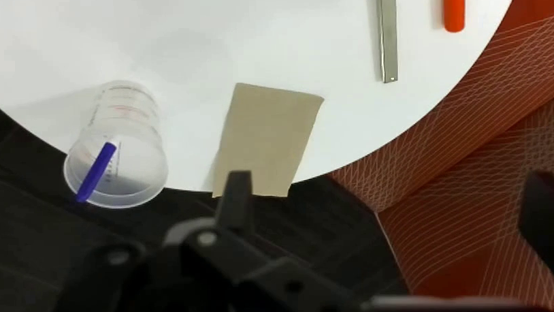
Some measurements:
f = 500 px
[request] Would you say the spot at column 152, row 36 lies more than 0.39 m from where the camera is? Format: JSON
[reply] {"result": true}
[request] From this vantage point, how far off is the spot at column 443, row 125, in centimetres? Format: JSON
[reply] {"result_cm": 106.5}
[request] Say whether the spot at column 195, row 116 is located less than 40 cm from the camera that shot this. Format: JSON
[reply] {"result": false}
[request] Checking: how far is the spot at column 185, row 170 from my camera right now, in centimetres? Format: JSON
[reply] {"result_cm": 63.4}
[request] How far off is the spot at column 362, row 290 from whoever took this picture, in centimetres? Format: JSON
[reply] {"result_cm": 225.7}
